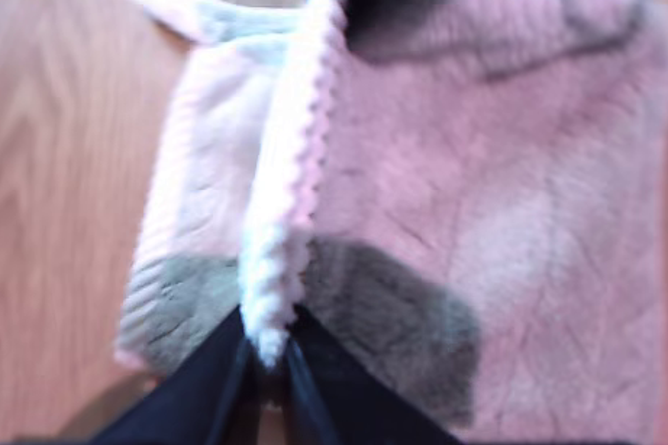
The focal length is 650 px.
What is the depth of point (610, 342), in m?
0.175
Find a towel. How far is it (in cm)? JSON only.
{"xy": [499, 138], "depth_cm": 19.3}
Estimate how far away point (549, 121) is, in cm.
19.2
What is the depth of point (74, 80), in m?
0.276
